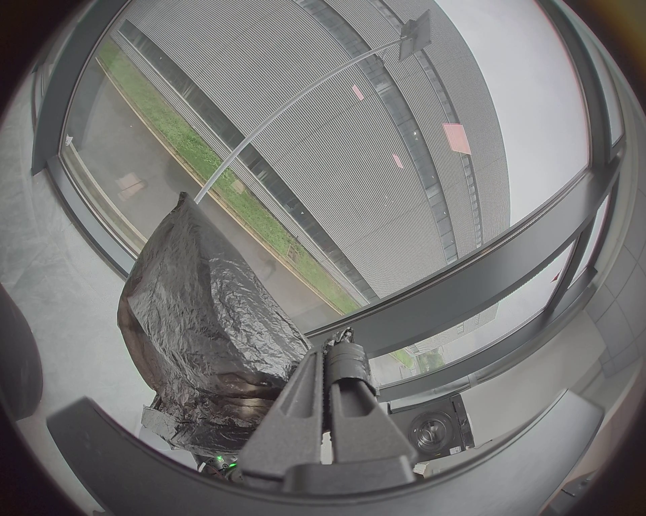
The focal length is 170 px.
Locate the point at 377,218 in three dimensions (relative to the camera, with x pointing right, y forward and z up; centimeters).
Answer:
(13.6, 41.9, 10.1)

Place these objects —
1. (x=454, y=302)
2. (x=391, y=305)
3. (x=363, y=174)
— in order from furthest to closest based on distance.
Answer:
(x=391, y=305) > (x=454, y=302) > (x=363, y=174)

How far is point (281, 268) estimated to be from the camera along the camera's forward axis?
523 millimetres

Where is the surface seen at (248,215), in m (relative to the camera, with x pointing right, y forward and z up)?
(-0.227, 0.497, 0.134)

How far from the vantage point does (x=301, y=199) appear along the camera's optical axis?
1.372ft

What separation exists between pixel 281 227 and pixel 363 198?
0.227m

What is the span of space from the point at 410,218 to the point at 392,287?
0.853ft

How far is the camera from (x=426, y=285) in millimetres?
557

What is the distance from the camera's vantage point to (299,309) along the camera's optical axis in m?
0.642

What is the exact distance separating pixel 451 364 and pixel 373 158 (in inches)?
80.71

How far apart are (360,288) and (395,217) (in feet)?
0.874

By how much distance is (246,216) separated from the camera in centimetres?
49.6

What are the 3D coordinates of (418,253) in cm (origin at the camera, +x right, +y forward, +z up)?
(29.0, 49.0, 1.8)

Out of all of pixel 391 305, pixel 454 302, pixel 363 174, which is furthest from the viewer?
pixel 391 305

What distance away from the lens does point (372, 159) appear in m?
0.342

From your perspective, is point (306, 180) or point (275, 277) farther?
point (275, 277)

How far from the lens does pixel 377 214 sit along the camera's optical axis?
0.411m

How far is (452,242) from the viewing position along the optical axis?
0.595 metres

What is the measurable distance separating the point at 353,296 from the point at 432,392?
1949 mm

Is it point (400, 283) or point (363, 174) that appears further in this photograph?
point (400, 283)

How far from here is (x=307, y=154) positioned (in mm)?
390

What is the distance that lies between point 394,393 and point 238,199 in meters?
2.129

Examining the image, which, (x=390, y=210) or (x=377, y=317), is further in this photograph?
(x=377, y=317)
